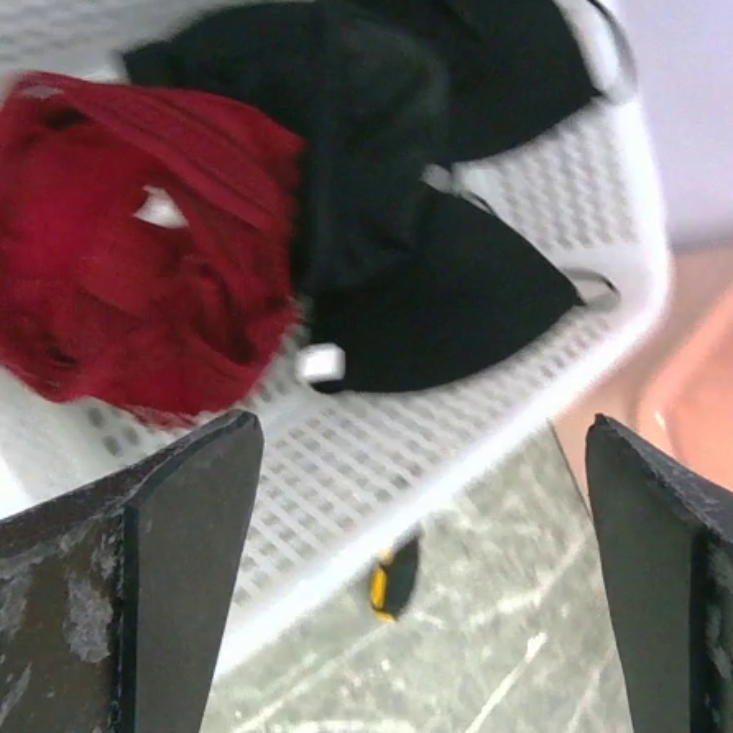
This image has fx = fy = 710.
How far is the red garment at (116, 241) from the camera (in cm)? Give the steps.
True span ≈ 12.4 cm
Endpoints: (80, 399), (152, 87)
Span in pixels = √((152 - 80)² + (399 - 87)²) = 320 px
Depth = focal length · true span / span in pixels = 710 · 12.4 / 320 = 27.5 cm
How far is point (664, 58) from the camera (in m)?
0.500
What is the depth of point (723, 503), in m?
0.096
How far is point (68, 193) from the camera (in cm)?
26.0
